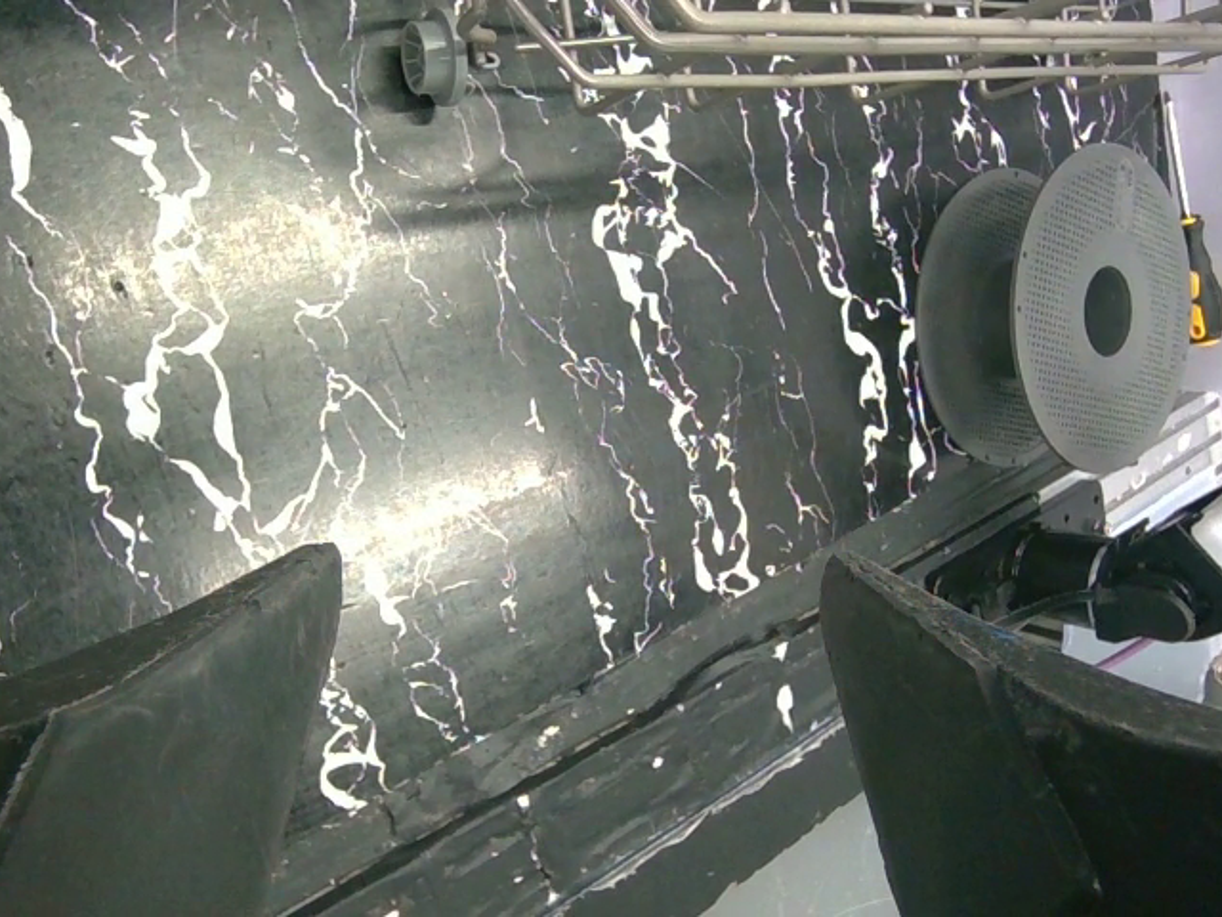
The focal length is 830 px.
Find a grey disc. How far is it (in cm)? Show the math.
Location: (1102, 268)
Edge pixels: (1100, 146), (1100, 472)
Span in pixels = 472 - 146 = 326 px
Physical span ~ 19.5 cm
Distance from the camera = focal length * physical span / span in pixels = 830 * 19.5 / 326 = 49.6 cm
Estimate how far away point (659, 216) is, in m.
0.408
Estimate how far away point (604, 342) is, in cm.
39.7
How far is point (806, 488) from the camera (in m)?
0.472
